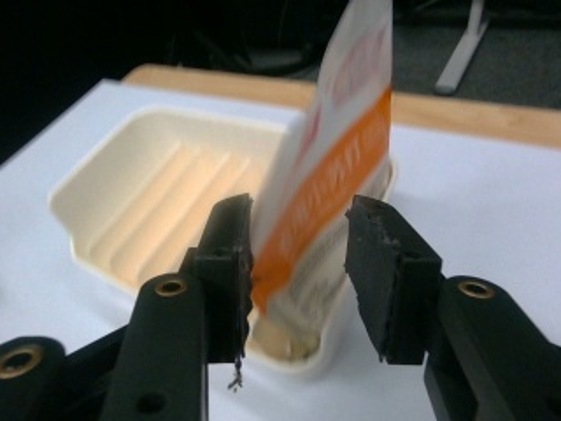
tray position in the image ... column 146, row 185
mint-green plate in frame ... no
